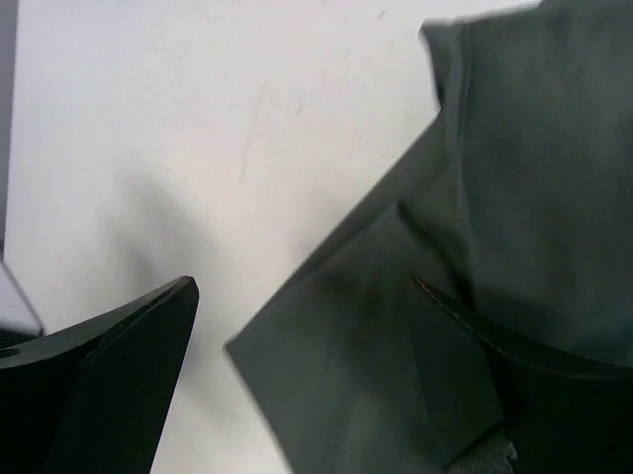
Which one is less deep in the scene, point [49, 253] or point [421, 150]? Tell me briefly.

Looking at point [49, 253] and point [421, 150], the camera sits closer to point [421, 150].

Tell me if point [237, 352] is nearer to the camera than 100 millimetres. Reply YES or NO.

NO.

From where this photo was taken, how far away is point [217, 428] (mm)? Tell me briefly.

The z-distance from the camera to point [217, 428] is 321 millimetres.

